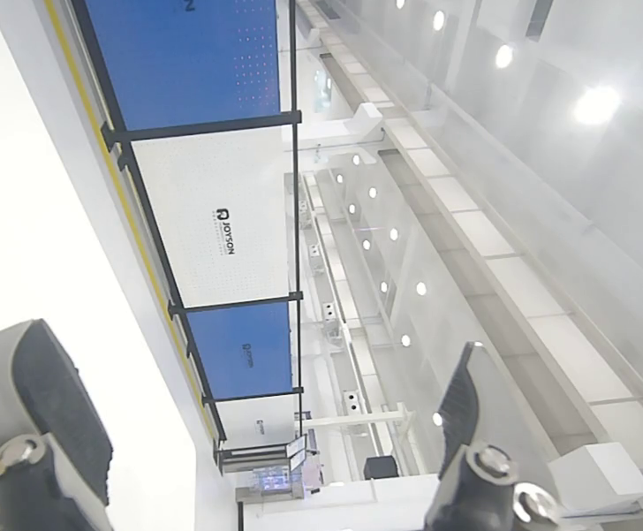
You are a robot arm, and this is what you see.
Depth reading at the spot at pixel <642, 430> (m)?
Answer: 3.75 m
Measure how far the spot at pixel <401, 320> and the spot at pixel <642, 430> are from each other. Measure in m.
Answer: 3.61 m
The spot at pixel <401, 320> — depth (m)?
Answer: 7.01 m
